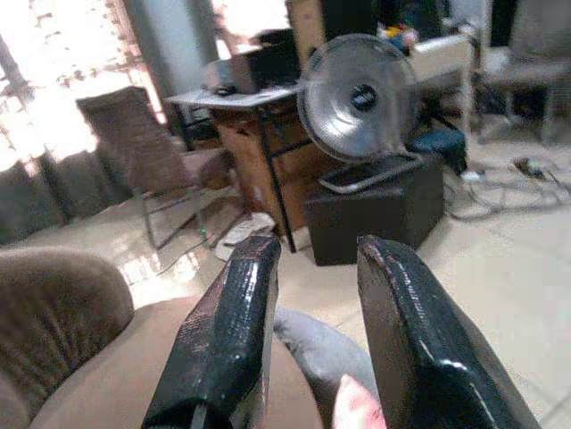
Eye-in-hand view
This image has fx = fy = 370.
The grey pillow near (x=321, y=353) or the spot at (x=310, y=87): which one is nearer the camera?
That's the grey pillow near (x=321, y=353).
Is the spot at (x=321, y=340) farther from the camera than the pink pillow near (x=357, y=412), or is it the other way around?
That would be the spot at (x=321, y=340).
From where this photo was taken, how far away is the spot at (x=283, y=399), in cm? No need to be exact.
About 59 centimetres.
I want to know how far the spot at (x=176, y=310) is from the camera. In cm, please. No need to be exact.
Roughly 81 centimetres.
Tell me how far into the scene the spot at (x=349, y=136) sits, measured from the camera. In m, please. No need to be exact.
Looks like 1.24 metres.
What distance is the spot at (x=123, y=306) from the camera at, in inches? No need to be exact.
Close to 33 inches.
